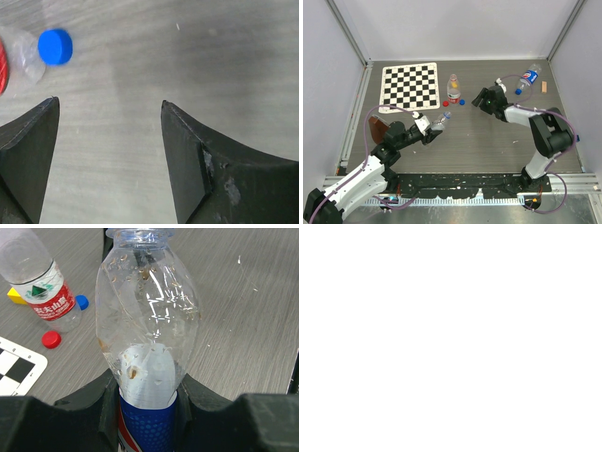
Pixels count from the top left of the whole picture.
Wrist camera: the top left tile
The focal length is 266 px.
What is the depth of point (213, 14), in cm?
15.1
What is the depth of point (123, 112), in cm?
19.7
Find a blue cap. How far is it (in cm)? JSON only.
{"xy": [55, 46], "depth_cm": 21.1}
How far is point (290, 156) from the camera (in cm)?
13.9
